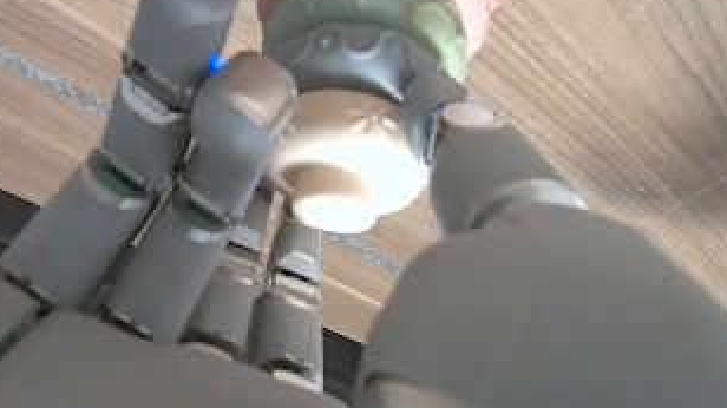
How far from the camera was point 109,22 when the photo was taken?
10.27 inches

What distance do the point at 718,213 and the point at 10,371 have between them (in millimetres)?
386

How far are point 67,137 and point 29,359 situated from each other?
0.38 m

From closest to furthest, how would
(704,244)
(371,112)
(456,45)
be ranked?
(371,112), (456,45), (704,244)

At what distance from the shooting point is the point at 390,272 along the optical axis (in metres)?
0.53

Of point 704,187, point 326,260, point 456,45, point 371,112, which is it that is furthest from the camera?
point 326,260

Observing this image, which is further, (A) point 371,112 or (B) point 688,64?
(B) point 688,64

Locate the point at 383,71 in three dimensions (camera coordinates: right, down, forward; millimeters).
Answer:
(4, -30, 136)

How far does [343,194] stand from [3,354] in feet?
0.31

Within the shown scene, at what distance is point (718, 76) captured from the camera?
26.0 cm

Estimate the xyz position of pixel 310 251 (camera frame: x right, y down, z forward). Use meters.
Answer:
(-0.016, 0.012, 0.146)

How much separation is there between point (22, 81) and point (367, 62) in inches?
11.56

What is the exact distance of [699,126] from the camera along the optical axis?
288 mm

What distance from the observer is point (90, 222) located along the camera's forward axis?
0.08 metres

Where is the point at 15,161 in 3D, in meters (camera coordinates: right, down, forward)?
(-0.313, -0.036, 0.424)

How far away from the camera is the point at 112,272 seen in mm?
87

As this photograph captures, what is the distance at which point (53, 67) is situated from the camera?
0.30 metres

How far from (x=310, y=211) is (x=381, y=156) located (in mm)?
24

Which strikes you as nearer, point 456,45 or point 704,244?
point 456,45

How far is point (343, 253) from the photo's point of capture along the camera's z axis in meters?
0.51

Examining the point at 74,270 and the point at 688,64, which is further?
the point at 688,64

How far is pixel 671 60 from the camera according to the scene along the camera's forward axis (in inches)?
9.96
